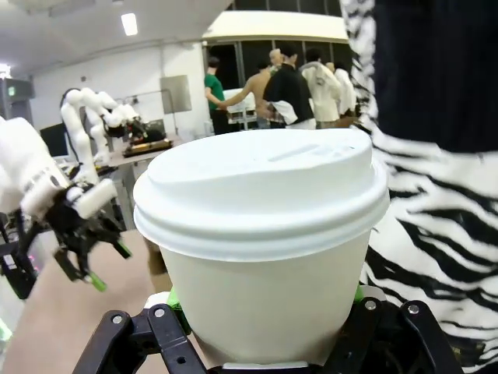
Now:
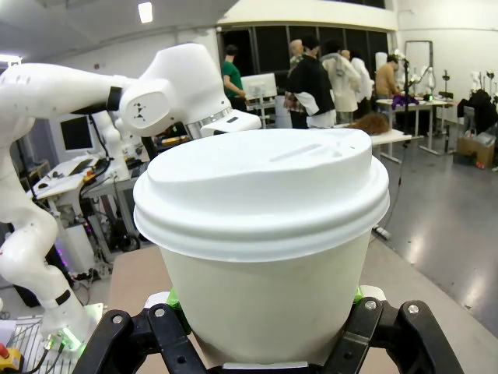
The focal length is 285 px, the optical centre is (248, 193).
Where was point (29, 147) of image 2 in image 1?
hidden
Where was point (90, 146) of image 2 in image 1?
[66, 153]
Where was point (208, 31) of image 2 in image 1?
[193, 45]
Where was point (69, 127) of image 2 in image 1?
[47, 134]
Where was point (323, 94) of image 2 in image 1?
[301, 103]
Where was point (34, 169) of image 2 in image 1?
hidden
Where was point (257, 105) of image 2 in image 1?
[240, 119]
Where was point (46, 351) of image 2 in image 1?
out of view
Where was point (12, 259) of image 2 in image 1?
out of view
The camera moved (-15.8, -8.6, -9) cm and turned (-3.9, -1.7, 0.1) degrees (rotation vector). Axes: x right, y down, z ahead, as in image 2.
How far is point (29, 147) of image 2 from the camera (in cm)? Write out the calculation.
Same point in image 1: hidden, so can't triangulate
Depth by eye ~ 413.0 cm
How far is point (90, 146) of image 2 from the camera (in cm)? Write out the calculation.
Same point in image 1: (66, 153)
Lens distortion: too large to triangulate
Depth by eye ~ 254.7 cm
